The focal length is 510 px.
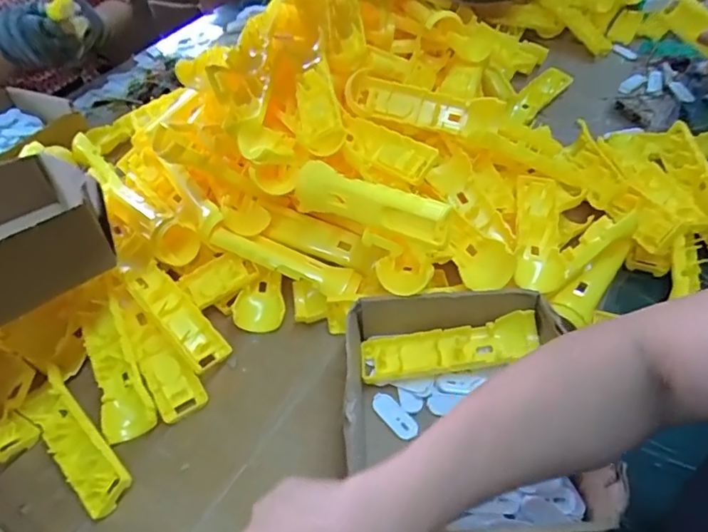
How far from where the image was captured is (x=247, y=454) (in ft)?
1.467

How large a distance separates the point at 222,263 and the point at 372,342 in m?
0.181

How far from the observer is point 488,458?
29.5 centimetres

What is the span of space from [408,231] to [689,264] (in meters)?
0.303

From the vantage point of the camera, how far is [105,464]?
16.68 inches

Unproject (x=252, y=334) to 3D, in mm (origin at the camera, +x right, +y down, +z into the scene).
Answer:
(-105, 71, 534)

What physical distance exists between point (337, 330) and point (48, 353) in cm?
28.1

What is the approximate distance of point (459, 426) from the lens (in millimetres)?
300

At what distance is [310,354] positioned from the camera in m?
0.511

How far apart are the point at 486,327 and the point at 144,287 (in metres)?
0.334

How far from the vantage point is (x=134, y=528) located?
41.4 centimetres

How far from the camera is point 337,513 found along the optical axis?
294 mm

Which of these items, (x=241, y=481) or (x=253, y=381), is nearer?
(x=241, y=481)

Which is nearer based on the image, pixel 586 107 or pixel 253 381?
pixel 253 381

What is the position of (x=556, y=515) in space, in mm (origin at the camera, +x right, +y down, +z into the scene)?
(152, 187, 385)

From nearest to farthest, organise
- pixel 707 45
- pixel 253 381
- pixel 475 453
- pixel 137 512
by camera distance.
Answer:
pixel 475 453 < pixel 137 512 < pixel 253 381 < pixel 707 45

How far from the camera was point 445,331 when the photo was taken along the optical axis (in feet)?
1.582

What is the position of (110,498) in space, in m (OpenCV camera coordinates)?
(-0.201, 0.192, 0.425)

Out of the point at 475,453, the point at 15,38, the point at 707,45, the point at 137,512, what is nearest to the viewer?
the point at 475,453

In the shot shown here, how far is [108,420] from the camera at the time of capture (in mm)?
470

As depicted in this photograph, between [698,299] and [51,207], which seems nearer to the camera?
[698,299]

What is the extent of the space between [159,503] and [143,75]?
69.4cm

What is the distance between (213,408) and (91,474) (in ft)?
0.356
